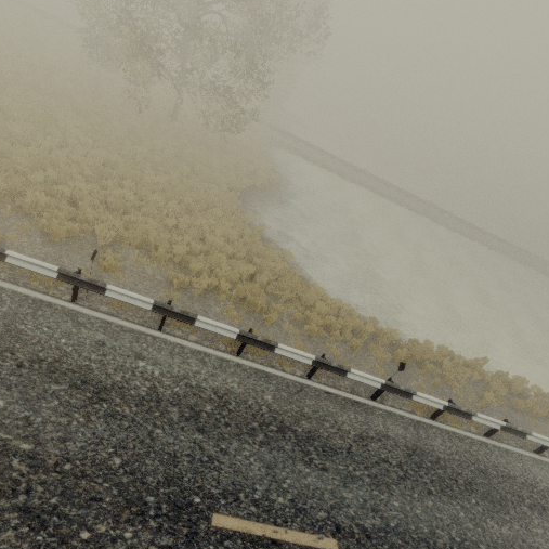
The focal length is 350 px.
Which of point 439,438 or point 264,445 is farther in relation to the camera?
point 439,438

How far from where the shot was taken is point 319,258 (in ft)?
56.2

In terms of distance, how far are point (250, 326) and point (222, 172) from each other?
40.2 ft

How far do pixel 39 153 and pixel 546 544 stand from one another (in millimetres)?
18380

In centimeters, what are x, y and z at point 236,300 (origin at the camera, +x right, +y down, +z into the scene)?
(-116, 81, 1047)

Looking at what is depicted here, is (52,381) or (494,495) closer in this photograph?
(52,381)

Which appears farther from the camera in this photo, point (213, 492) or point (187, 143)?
point (187, 143)

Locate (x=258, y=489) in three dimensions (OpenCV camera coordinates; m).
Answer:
(-0.29, 3.76, 5.81)

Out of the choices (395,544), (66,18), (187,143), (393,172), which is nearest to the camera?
(395,544)

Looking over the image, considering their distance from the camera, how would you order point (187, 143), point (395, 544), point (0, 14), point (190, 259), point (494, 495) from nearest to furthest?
1. point (395, 544)
2. point (494, 495)
3. point (190, 259)
4. point (187, 143)
5. point (0, 14)

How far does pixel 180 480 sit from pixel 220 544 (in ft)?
3.61

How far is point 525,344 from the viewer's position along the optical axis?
67.6ft

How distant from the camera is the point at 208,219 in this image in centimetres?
1415

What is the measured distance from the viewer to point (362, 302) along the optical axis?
597 inches

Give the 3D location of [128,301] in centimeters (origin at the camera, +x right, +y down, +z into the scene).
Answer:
(-320, 60, 743)

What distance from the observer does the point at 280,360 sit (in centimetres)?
925

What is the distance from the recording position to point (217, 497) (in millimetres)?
5400

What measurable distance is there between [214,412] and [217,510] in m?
1.81

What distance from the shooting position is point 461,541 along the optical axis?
6.77 meters

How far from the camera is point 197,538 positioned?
4.82 metres

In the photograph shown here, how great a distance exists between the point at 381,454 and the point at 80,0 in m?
24.6

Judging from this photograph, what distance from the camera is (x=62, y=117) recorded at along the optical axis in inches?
601
